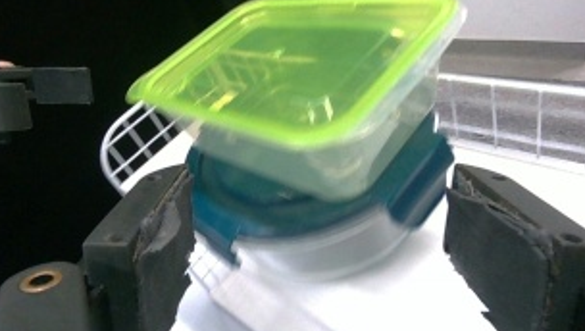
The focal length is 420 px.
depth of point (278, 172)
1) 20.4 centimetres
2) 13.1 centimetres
1)
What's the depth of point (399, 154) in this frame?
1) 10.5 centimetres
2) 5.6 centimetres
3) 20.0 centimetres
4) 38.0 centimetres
3)
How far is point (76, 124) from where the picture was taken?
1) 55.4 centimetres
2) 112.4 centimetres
2)
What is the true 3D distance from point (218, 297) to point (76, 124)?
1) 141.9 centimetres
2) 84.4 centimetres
2)
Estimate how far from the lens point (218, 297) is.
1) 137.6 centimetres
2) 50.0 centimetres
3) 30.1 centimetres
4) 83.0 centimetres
2)
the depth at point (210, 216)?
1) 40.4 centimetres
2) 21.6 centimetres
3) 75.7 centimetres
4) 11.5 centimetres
2)
